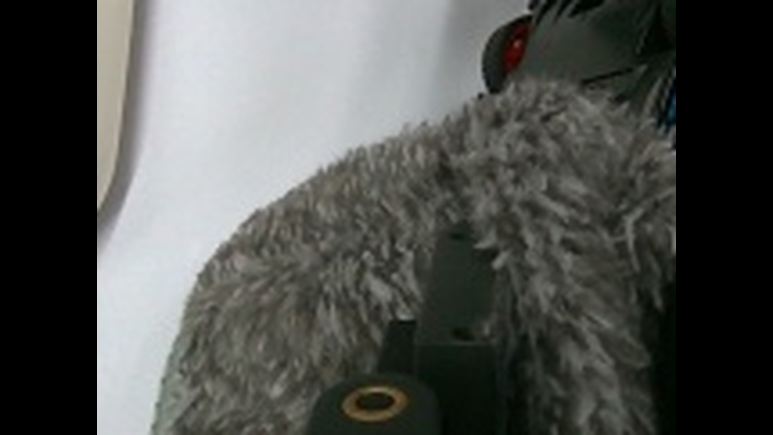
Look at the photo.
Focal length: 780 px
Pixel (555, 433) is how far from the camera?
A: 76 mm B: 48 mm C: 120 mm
A
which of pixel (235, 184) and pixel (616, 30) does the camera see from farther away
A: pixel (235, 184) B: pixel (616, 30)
A
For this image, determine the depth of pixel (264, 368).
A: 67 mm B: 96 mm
B
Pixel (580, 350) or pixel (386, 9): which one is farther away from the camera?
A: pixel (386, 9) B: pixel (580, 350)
A
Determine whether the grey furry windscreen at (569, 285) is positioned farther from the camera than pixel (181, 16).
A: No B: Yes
A
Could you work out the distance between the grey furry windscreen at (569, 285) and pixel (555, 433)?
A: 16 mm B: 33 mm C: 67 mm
A
